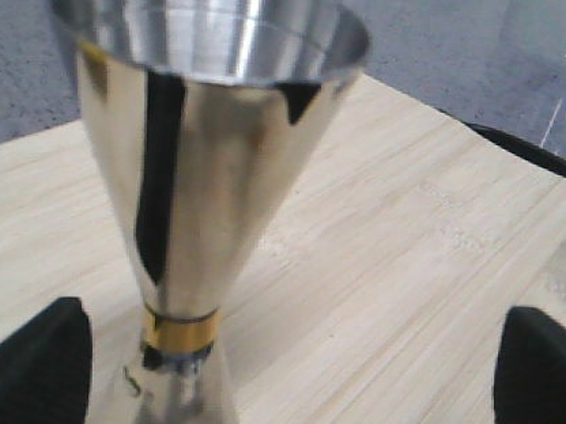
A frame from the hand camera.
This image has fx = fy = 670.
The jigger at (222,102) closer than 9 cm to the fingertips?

yes

